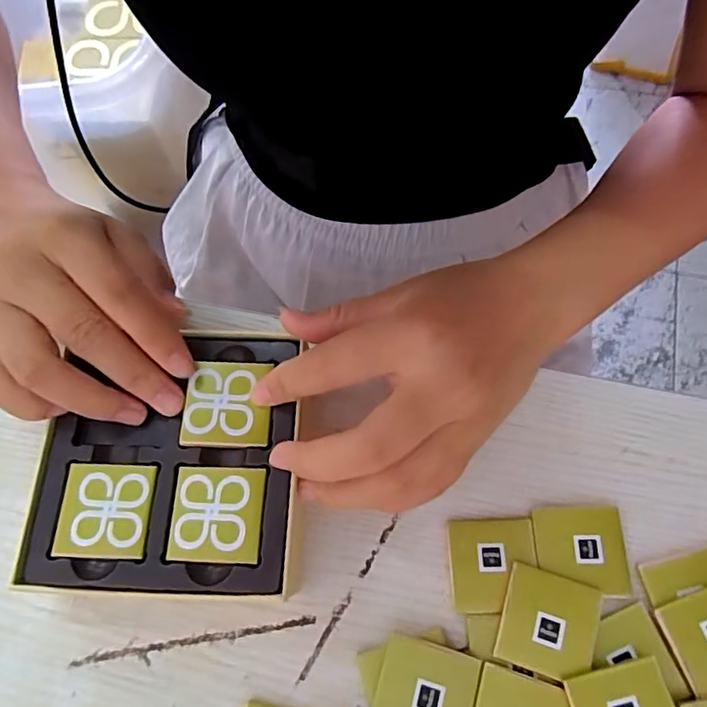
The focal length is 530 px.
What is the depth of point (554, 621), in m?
0.207
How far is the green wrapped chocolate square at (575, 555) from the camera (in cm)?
22.1
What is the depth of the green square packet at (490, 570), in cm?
22.1
